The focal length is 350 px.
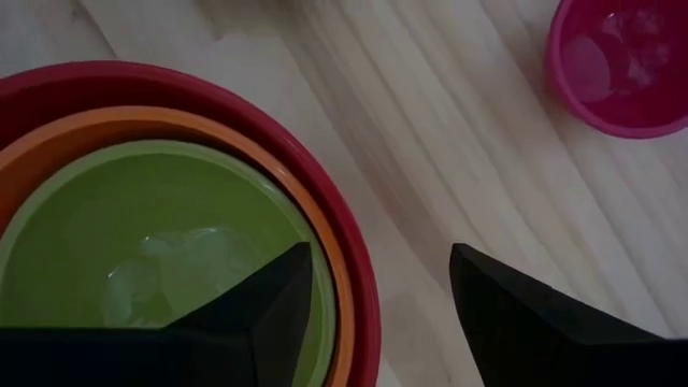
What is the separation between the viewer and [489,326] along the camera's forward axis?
0.081 meters

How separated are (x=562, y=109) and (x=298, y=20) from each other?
0.724 feet

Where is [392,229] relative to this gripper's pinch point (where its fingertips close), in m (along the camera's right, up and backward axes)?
(0.028, -0.009, -0.174)

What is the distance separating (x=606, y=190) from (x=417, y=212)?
15.3 centimetres

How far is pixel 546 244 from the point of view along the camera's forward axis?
0.282m

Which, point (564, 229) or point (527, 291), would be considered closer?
point (527, 291)

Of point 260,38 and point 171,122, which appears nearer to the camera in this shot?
point 171,122

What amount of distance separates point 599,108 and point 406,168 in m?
0.143

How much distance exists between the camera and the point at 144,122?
179 mm

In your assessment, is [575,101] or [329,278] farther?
[575,101]

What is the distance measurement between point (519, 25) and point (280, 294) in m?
0.294

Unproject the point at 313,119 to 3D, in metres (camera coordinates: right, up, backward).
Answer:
(-0.025, 0.060, -0.278)

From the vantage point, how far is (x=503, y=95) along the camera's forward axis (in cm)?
27.5

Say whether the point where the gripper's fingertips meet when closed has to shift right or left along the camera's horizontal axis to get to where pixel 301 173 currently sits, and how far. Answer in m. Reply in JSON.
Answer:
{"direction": "left", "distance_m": 0.033}

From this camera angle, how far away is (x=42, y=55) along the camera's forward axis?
27.5 cm

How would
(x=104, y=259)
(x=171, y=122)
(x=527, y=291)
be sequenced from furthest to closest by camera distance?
(x=104, y=259), (x=171, y=122), (x=527, y=291)

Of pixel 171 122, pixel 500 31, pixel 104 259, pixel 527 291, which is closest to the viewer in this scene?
pixel 527 291

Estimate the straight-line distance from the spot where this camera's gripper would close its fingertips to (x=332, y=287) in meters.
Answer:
0.089

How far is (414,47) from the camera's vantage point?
0.896ft

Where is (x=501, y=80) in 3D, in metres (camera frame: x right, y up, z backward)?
(0.124, 0.091, -0.274)

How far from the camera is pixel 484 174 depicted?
0.279 meters

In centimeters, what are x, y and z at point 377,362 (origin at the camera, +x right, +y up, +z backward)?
(1.8, -9.2, -19.0)

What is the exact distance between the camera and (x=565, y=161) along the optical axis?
277 millimetres

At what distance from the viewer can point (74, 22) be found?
0.274m

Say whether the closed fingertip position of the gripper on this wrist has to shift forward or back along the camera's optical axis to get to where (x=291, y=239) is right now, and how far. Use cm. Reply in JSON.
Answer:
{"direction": "forward", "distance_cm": 9.7}

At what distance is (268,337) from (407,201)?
0.227m
